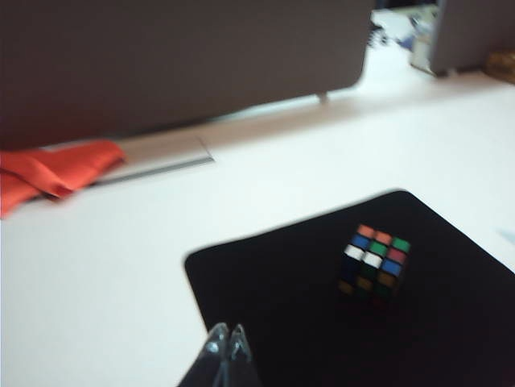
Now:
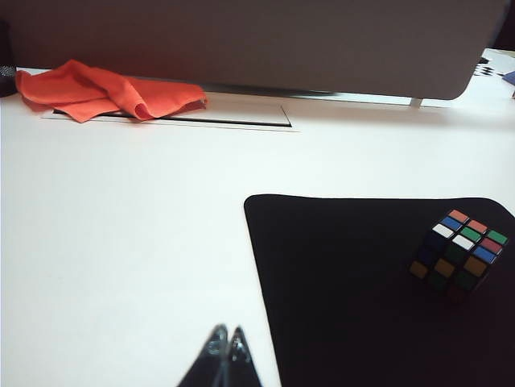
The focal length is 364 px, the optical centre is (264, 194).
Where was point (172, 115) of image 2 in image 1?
[92, 180]
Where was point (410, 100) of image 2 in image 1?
[316, 97]
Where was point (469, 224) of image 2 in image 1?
[376, 237]
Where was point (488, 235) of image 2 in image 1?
[393, 245]
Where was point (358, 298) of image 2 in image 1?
[298, 333]
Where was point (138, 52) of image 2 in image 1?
[40, 124]
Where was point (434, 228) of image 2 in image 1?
[346, 251]
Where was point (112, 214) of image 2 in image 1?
[54, 317]
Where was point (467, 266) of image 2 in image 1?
[380, 280]
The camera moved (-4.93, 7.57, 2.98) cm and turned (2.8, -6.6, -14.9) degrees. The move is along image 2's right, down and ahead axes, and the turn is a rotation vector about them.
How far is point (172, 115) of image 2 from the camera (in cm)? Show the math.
Match in image 1: (92, 180)
Lens distortion: small
With the camera's turn undone = (92, 180) rotated by (-2.8, 6.6, 14.9) degrees = (147, 161)
Parallax in y = 161 - 115 = 46 px
Pixels from centre = 161 - 194 = -33 px
Depth = (focal length * move down - pixels from centre * move ahead) / parallax = (364 * 7.57 - (-33) * 2.98) / 46 = (2755.48 - (-98.34)) / 46 = 2853.82 / 46 = 62.0 cm
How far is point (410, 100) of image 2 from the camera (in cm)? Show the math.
Match in image 1: (316, 97)
Lens distortion: small
With the camera's turn undone = (316, 97) rotated by (-2.8, 6.6, 14.9) degrees = (380, 136)
Parallax in y = 136 - 100 = 36 px
Pixels from centre = 136 - 194 = -58 px
Depth = (focal length * move down - pixels from centre * move ahead) / parallax = (364 * 7.57 - (-58) * 2.98) / 36 = (2755.48 - (-172.84)) / 36 = 2928.32 / 36 = 81.3 cm
